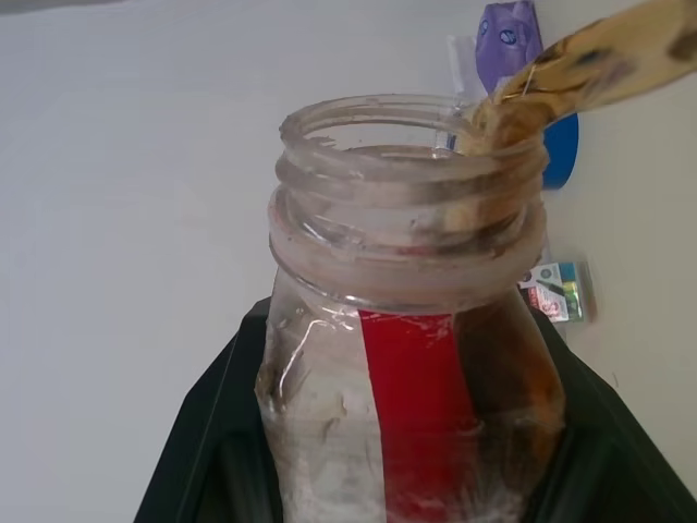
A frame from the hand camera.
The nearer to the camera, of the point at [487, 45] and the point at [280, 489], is the point at [280, 489].
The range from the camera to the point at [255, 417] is 2.4 in.
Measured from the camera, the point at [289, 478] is 2.5 in away.
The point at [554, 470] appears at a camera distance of 2.6 in.
